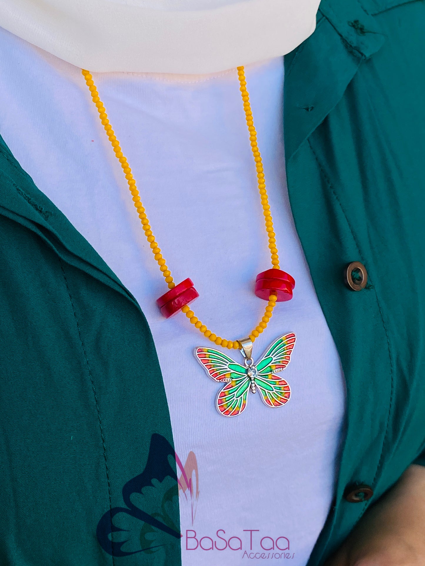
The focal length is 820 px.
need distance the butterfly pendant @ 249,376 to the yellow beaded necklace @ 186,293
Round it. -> 4cm
